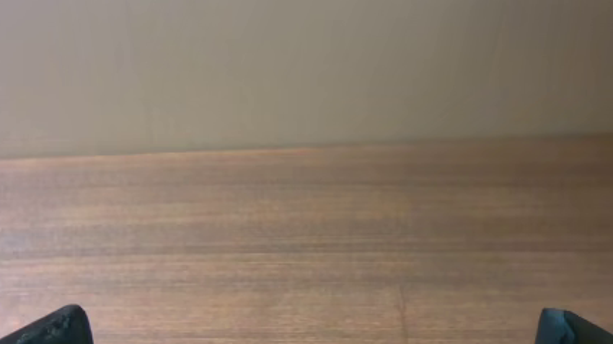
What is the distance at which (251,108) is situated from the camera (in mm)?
617

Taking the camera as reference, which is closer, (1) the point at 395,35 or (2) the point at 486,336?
(2) the point at 486,336

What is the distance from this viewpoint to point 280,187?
1.746ft

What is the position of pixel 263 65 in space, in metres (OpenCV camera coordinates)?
(-0.054, -0.135, 0.590)

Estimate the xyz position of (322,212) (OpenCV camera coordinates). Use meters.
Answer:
(0.017, 0.041, 0.483)

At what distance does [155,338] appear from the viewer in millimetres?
342

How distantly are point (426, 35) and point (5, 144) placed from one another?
582 mm

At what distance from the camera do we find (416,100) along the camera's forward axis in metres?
0.605

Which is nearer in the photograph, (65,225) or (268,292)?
(268,292)

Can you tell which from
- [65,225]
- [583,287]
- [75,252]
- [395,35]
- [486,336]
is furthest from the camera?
[395,35]

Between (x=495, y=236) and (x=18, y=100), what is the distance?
1.985ft

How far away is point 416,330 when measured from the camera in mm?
333

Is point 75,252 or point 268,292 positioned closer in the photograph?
point 268,292

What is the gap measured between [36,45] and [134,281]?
365 millimetres

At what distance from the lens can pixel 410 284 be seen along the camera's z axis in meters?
0.376

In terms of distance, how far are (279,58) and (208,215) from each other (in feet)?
0.724

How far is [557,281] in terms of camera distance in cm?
36.8

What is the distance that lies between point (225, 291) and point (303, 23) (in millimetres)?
338

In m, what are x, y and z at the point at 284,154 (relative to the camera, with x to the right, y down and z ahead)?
(-0.027, -0.023, 0.611)

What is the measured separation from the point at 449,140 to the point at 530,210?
0.186 meters

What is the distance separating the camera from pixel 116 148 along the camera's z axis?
0.648 m

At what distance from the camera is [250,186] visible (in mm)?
540

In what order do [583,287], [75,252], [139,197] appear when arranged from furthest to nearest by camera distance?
[139,197] → [75,252] → [583,287]
